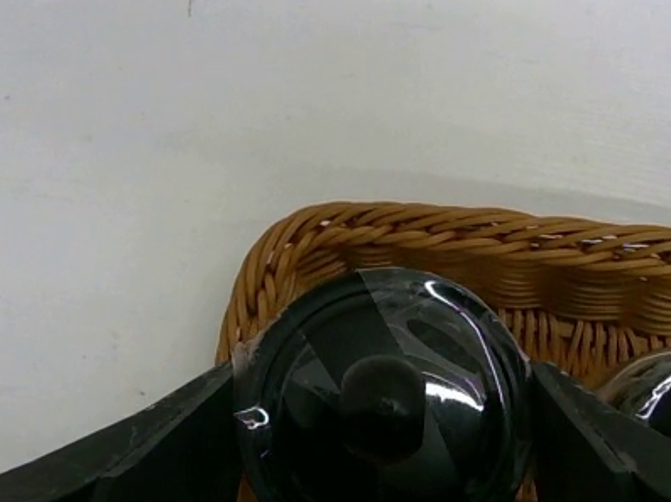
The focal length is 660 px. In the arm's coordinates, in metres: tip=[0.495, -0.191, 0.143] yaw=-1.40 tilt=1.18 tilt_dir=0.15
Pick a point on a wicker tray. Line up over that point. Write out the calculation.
Wicker tray: at (592, 294)
Spot straight below the gripper: (387, 376)
Offset right in the image ≈ 0.077 m
Offset up in the image ≈ 0.047 m
Image right, in the arm's axes = (cos(yaw), sin(yaw)) = (cos(-1.40), sin(-1.40)) = (0.170, -0.985)
Image up, in the arm's axes = (-sin(yaw), cos(yaw)) = (0.985, 0.170)
Move = offset right * image right + offset up * image up = 0.077 * (0.170, -0.985) + 0.047 * (0.985, 0.170) = (0.059, -0.068) m
Target = tip + move = (0.495, -0.191) + (0.059, -0.068) = (0.554, -0.259) m
Length of the move = sqrt(0.059^2 + (-0.068)^2) = 0.090 m
Lined up to begin with (within 0.02 m)? 0.090 >= 0.02, so no
